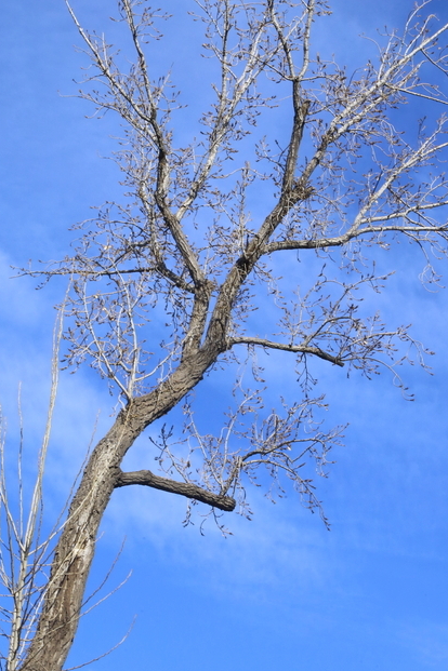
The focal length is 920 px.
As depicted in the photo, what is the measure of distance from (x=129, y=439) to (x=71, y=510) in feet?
2.29

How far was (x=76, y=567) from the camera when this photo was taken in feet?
19.1

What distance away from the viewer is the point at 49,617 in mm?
5621

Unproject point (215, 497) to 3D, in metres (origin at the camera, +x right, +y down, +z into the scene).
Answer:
(-0.06, 1.18, 6.74)

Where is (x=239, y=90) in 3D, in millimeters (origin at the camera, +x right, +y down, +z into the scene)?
(139, -2178, 8142)

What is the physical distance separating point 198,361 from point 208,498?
1.03 meters

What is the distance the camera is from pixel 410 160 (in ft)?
26.1

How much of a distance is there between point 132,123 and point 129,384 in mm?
2488

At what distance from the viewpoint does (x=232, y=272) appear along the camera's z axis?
288 inches

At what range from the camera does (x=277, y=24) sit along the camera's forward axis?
24.8 ft

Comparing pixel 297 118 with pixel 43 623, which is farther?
pixel 297 118

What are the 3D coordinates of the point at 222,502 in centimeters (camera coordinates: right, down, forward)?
(-1, 122, 674)

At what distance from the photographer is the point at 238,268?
24.0 feet

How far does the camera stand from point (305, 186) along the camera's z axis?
7565mm

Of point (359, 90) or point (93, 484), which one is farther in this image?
point (359, 90)

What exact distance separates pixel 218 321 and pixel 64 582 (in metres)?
2.32

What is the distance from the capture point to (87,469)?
6.28 metres

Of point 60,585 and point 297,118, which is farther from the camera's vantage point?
point 297,118

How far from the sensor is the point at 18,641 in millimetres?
5322

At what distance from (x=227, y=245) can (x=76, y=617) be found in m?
3.45

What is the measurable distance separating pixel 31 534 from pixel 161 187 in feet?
10.9
